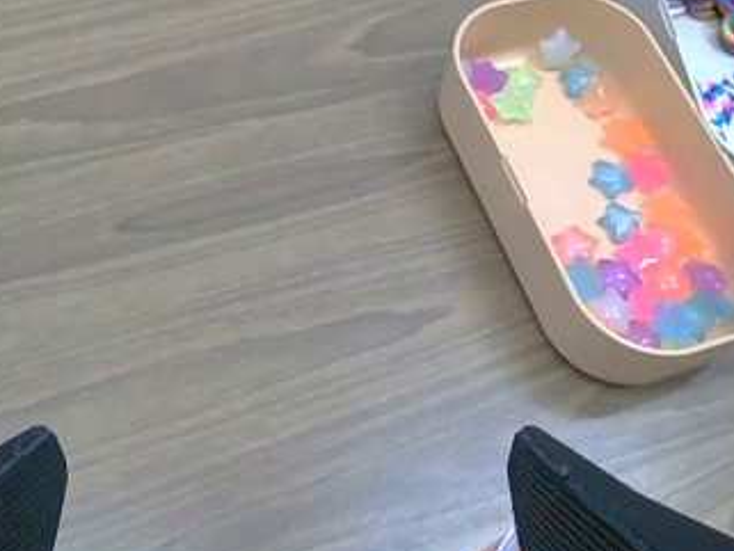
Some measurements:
(1) What distance separates the surface at [575, 508] from the surface at [600, 26] in m? Answer in JSON.
Solution: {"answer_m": 0.38}
(2) What distance separates the surface at [149, 526] from the surface at [131, 362] in m? Answer in JSON.
Solution: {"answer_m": 0.07}
(3) What distance separates the surface at [286, 392] from the surface at [298, 440] in m? Answer in JSON.
Solution: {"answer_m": 0.02}
(4) What distance separates the surface at [600, 26] from the camera in m? Answer in JSON.
Solution: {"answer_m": 0.45}
(5) i need the depth for the surface at [575, 508]
I need it in m. Answer in JSON.
Solution: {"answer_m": 0.11}
(6) Report the depth value at the surface at [149, 526]. I need it in m. Answer in JSON.
Solution: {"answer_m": 0.33}
(7) the surface at [286, 392] further than 0.8 m from cam
Answer in JSON.
Solution: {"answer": false}
